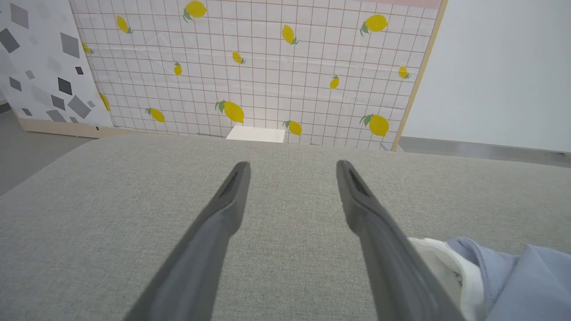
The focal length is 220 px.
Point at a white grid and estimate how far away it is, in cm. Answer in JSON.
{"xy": [276, 85], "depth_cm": 77.4}
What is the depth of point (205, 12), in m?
0.670
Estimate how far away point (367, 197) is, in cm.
8.5
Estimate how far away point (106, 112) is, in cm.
89.1
